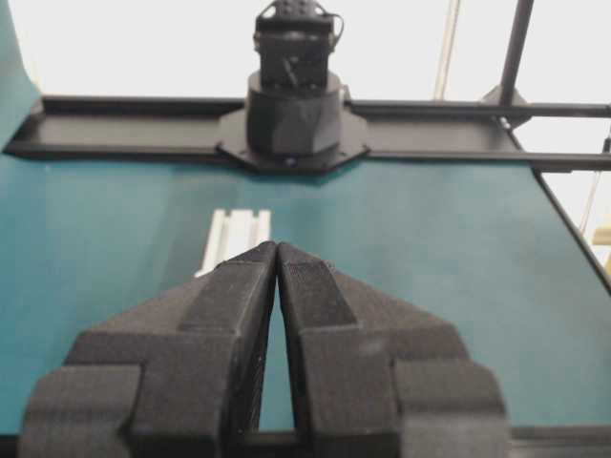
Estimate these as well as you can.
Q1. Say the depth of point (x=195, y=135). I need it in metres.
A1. roughly 0.938 metres

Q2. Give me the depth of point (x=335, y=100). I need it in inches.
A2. roughly 33.2 inches

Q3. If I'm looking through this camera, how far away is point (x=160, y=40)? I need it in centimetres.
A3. roughly 116.2 centimetres

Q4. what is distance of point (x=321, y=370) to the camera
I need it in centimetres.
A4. roughly 8.9 centimetres

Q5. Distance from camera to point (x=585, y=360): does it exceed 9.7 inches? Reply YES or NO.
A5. YES

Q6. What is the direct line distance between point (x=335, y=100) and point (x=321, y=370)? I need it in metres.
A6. roughly 0.780 metres

